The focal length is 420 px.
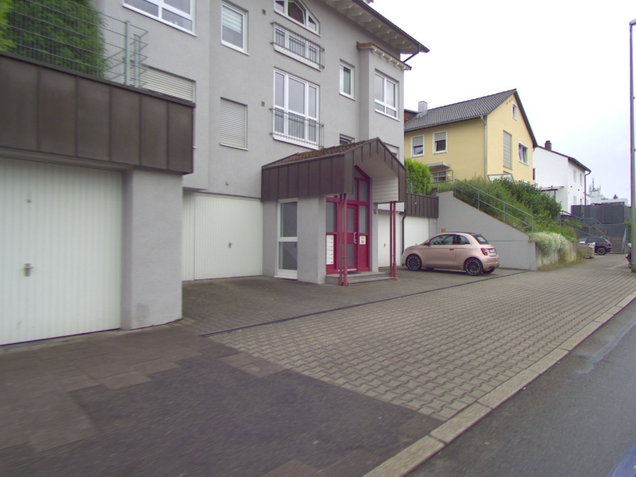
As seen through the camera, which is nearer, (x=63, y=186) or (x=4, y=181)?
(x=4, y=181)

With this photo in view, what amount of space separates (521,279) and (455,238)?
2.81m

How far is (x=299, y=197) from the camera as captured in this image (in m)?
11.9

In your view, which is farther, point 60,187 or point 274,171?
point 274,171

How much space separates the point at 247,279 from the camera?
1171 centimetres

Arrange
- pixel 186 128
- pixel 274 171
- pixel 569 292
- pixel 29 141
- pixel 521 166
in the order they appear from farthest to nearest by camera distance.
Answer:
pixel 521 166, pixel 274 171, pixel 569 292, pixel 186 128, pixel 29 141

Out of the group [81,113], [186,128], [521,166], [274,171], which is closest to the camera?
[81,113]

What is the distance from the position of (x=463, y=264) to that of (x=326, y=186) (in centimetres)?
671

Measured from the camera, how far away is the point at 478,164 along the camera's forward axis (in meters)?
26.9

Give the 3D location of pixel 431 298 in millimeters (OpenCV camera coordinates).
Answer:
(2516, 1290, 9252)

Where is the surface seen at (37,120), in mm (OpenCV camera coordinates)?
(-3478, -1410, 5133)

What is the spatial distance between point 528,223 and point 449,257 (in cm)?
631

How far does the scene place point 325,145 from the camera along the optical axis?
15067mm

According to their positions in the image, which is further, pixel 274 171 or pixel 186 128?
pixel 274 171

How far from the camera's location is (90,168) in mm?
6073

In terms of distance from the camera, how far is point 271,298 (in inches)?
345

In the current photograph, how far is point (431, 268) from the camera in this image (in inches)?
676

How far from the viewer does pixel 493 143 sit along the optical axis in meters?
27.0

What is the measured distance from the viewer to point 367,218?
13294 mm

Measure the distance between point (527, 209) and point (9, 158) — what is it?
19.7 metres

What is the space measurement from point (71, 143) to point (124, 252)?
5.64 ft

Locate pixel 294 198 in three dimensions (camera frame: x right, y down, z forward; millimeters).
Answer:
(-700, -1131, 12201)

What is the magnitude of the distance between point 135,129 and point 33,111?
1258 mm
